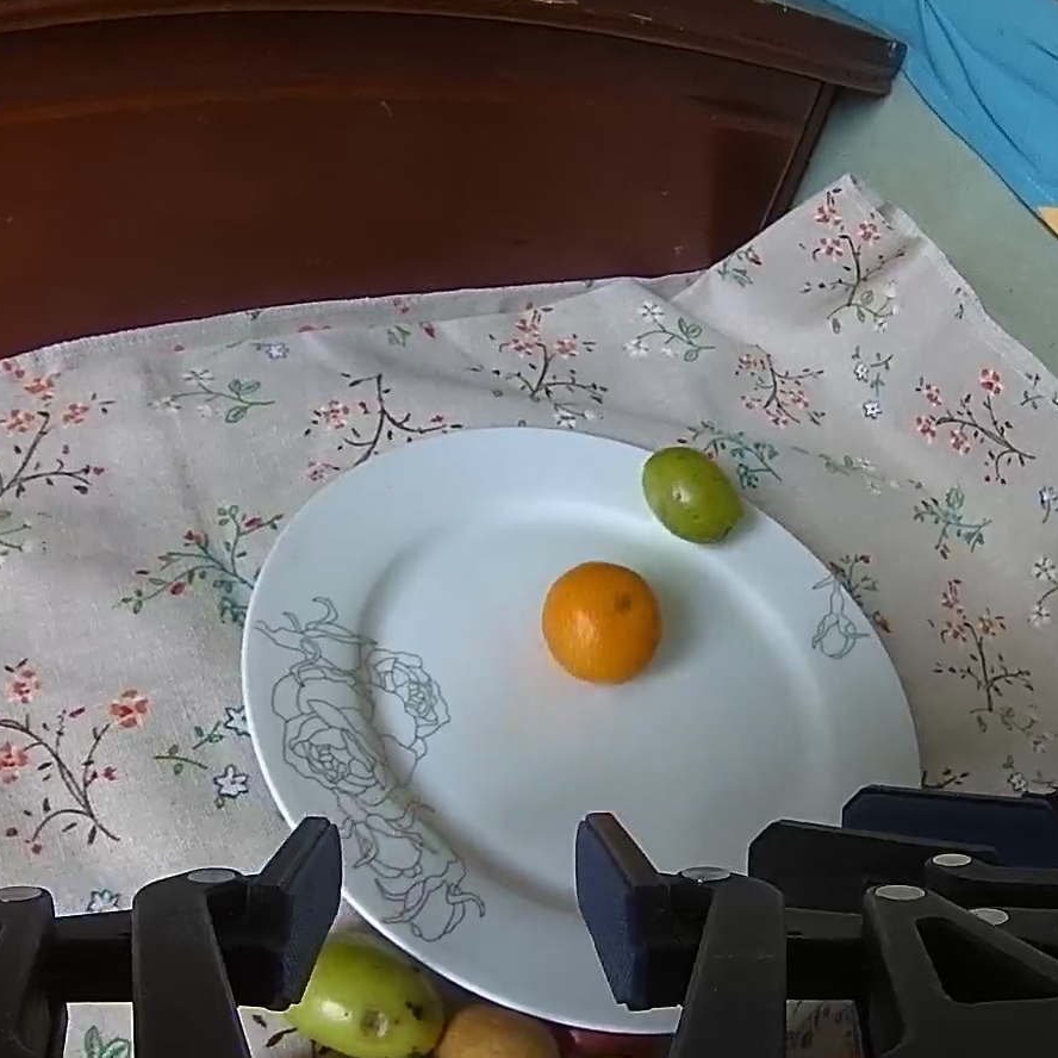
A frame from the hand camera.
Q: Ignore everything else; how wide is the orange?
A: Around 3.4 centimetres across.
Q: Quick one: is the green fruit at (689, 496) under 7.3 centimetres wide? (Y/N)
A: Y
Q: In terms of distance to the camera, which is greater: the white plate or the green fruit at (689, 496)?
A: Looks like the green fruit.
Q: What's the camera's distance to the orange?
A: Depth: 24.9 centimetres.
